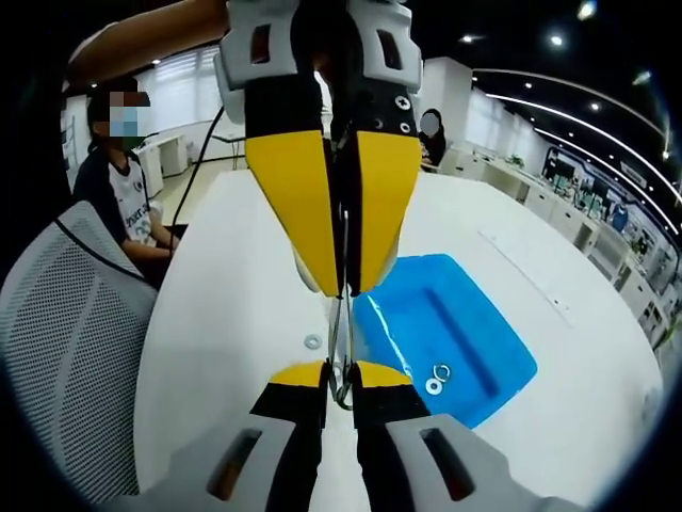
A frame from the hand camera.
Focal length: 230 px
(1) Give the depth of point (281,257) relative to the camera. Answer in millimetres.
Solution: 290 millimetres
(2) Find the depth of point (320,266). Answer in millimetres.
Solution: 62 millimetres
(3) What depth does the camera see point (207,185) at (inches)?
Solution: 100.2 inches
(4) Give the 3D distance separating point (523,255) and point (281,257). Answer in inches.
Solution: 19.1 inches
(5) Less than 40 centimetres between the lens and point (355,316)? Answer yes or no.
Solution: yes
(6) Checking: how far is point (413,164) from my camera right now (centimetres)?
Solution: 6.1 centimetres
